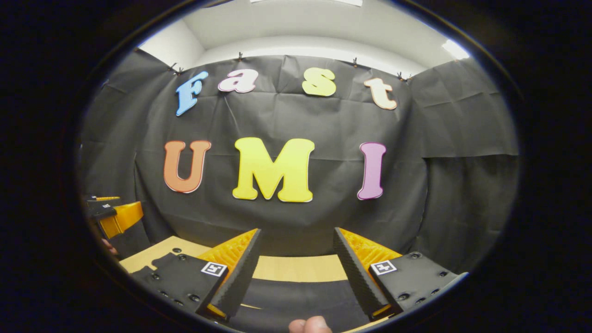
Query: From the camera, how far is pixel (346, 206) in centimeters?
Result: That's 62.5 cm.
Query: Does pixel (273, 255) appear closer to the camera than pixel (362, 79) in this picture? Answer yes or no.
Result: yes
Query: Not the pixel distance, the real one: how far is pixel (246, 203) from pixel (273, 255) in centimeters?
Result: Around 32.2 cm.
Query: Checking: how far is pixel (301, 267) from my camera right now in centimeters?
Result: 52.7 cm from the camera.
Query: i need the depth for pixel (211, 196)
I need it in centimeters.
Result: 58.4 cm or so.
Query: How far is pixel (348, 179) from where the picture was taken in centimeters?
Result: About 63.4 cm.
